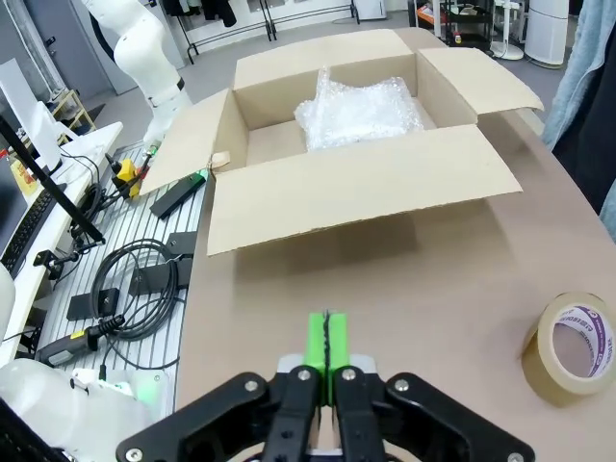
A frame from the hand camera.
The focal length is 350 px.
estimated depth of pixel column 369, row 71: 57 centimetres
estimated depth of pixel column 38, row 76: 230 centimetres
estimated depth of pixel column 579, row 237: 36 centimetres
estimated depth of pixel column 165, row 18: 308 centimetres
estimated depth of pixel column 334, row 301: 39 centimetres
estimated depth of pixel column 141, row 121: 295 centimetres
